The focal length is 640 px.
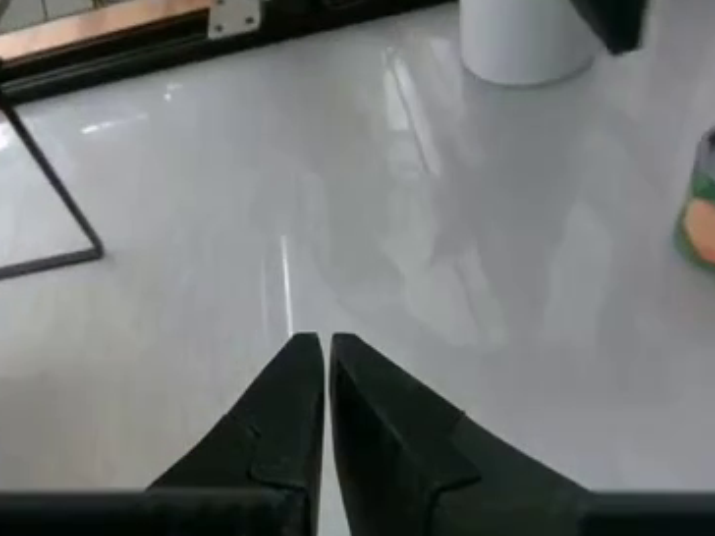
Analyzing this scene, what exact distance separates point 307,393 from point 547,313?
11.75 inches

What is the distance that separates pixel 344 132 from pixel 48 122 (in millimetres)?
292

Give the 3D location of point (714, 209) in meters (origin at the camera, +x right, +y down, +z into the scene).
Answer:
(0.173, -0.029, 0.338)

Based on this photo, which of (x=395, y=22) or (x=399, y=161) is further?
(x=395, y=22)

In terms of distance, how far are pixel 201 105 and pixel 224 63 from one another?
6.2cm

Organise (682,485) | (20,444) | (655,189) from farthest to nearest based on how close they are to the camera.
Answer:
(655,189) → (20,444) → (682,485)

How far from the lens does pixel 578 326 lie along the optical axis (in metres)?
0.351

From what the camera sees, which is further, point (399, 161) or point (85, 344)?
point (399, 161)

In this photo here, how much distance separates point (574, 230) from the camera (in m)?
0.393

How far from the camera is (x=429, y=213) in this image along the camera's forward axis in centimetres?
41.9

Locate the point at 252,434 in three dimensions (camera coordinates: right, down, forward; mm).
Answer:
(-12, 18, 68)

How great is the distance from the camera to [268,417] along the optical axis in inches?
2.88

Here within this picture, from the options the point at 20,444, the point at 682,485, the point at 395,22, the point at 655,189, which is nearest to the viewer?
the point at 682,485

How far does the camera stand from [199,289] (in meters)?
0.403

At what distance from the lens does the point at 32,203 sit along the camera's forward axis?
19.17 inches

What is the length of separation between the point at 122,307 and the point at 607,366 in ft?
0.936

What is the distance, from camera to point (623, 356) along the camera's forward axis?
0.337m

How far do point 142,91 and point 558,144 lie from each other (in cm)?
36.5

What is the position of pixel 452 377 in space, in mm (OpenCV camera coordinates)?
(47, 57, 341)

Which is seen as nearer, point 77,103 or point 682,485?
point 682,485

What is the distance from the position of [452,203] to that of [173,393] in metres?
0.211

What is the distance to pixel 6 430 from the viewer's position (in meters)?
0.353

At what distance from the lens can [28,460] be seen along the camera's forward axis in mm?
338
